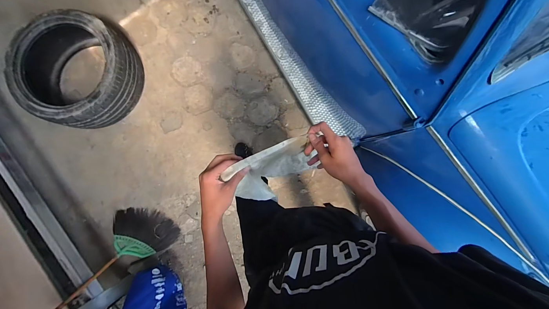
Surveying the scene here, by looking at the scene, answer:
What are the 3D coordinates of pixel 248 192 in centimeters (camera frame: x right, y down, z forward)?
(-6.3, 9.0, 55.9)

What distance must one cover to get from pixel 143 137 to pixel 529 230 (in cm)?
178.7

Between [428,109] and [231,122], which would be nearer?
[428,109]

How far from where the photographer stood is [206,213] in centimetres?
43.8

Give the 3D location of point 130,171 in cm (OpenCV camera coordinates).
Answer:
(-88.6, 10.7, 144.1)

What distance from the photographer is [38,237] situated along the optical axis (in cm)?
110.4

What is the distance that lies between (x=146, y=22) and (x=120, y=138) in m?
0.759

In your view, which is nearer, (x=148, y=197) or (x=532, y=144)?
(x=532, y=144)

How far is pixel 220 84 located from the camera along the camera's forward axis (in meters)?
1.483

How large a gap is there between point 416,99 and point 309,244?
0.539 meters

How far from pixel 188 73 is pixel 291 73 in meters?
0.666

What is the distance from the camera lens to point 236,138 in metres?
1.475

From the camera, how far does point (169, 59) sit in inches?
58.52

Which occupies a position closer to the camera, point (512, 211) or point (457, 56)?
point (457, 56)

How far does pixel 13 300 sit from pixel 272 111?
150.4cm

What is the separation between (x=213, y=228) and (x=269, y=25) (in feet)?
3.963

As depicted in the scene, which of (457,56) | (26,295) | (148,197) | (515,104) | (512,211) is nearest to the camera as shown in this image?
(457,56)

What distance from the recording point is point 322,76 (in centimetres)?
118.1

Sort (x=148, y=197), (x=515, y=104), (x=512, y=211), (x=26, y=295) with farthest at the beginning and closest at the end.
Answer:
(x=148, y=197) > (x=26, y=295) > (x=512, y=211) > (x=515, y=104)

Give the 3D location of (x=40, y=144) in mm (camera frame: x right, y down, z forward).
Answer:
(-1462, -65, 1464)

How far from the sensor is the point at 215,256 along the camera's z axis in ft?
1.463

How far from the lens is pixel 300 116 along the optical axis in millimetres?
1474

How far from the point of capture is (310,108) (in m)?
1.296
